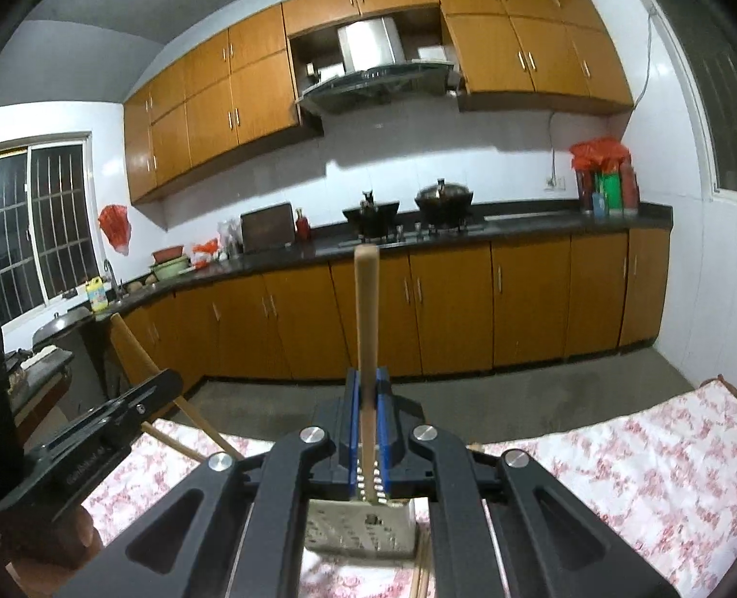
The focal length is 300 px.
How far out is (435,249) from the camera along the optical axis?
1.310 m

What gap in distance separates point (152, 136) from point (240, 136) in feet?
2.981

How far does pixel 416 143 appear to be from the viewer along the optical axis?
166.7 cm

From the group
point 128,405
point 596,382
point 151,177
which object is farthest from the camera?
point 151,177

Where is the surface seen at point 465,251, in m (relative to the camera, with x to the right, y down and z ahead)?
(0.438, -0.214, 1.284)

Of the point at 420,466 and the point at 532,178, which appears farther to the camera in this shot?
the point at 532,178

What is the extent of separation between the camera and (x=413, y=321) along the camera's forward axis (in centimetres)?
144.6

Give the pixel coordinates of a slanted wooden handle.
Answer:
[136, 350]

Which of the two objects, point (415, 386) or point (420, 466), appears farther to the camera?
point (415, 386)

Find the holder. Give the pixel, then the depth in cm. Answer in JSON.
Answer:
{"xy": [363, 530], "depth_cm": 20.8}

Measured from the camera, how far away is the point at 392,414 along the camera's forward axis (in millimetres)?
89

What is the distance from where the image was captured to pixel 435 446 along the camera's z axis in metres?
0.072

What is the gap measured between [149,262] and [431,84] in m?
2.488

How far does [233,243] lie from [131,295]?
2.892ft

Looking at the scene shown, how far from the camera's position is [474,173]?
5.437 ft

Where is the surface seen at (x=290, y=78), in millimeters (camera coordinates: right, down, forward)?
(-436, -1253, 1301)

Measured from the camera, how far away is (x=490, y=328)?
1.389 m

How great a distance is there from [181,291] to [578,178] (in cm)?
268.5

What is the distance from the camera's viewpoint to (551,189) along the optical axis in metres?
1.572
